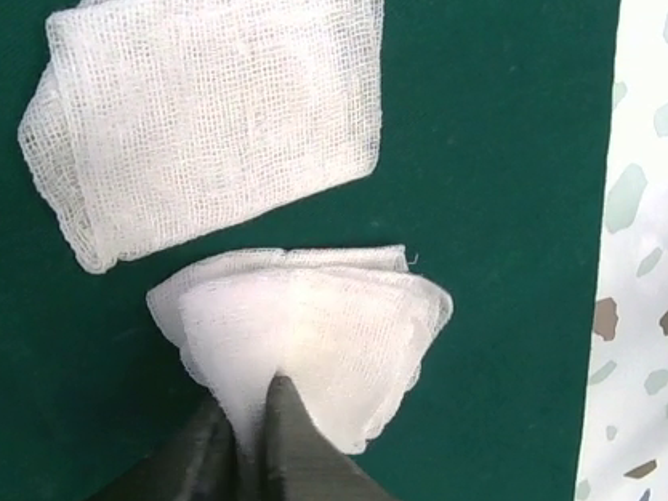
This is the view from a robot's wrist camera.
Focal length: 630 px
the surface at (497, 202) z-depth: 16.6 centimeters
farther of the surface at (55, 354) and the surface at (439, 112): the surface at (439, 112)
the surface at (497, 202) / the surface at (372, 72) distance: 5.3 centimeters
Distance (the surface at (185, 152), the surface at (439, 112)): 6.1 centimeters
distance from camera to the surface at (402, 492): 18.9 centimeters
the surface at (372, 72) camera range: 13.4 centimeters
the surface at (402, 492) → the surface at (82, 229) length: 12.7 centimeters
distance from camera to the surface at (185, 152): 12.2 centimeters
